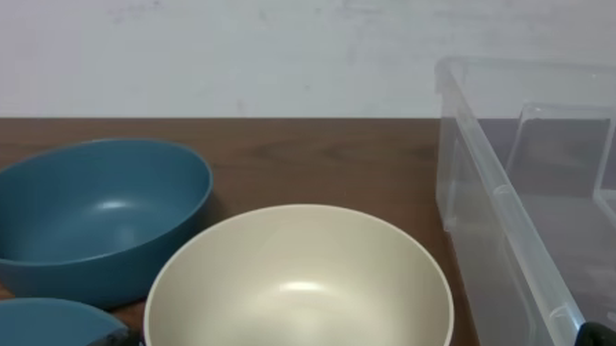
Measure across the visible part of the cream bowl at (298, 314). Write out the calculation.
Real size ≈ 16.1 cm
Edge pixels: (144, 321), (454, 321)
Size in the image = 454 - 144 = 310 px
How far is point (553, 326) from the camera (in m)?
0.151
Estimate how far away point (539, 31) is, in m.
0.598
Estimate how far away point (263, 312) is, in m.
0.317
